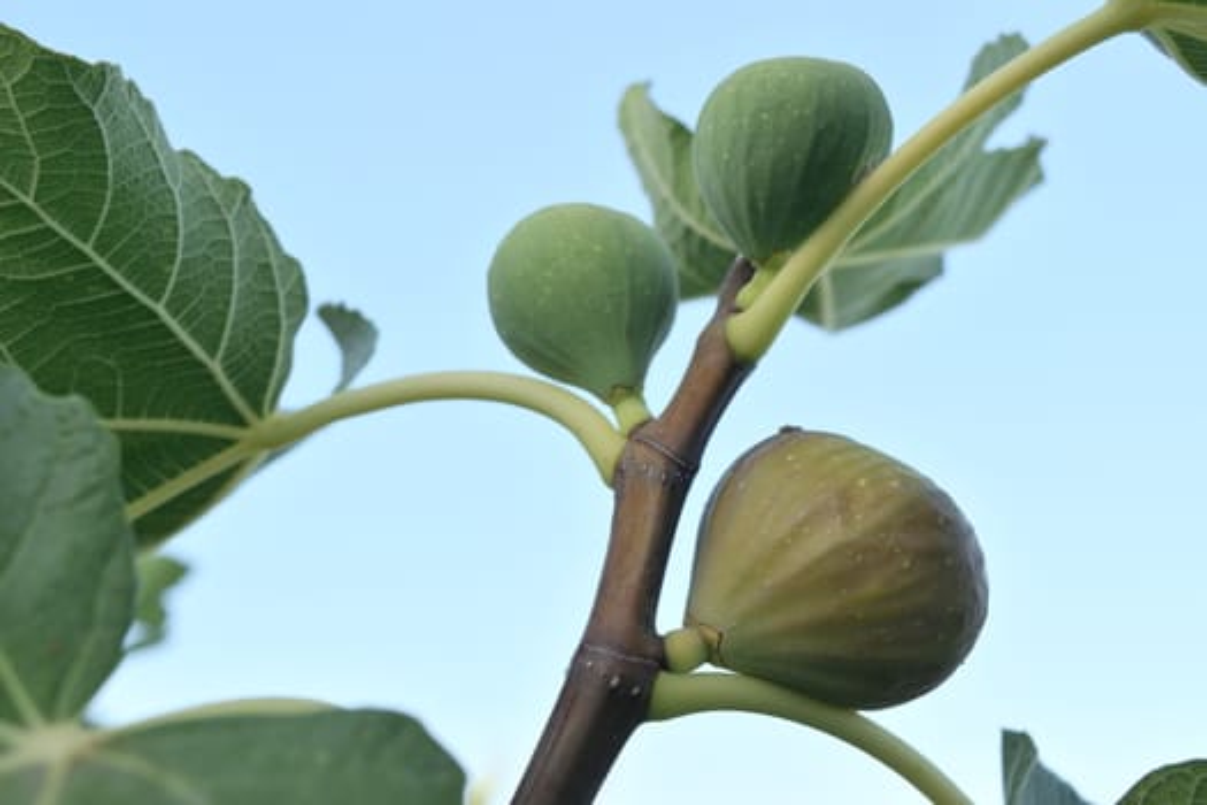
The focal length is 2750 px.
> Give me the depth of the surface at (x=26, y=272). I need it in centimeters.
Estimated at 46.4 centimeters.
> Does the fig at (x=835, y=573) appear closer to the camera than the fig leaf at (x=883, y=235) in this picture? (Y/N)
Y
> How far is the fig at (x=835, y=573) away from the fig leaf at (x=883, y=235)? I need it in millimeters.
That's roughly 186 millimeters.
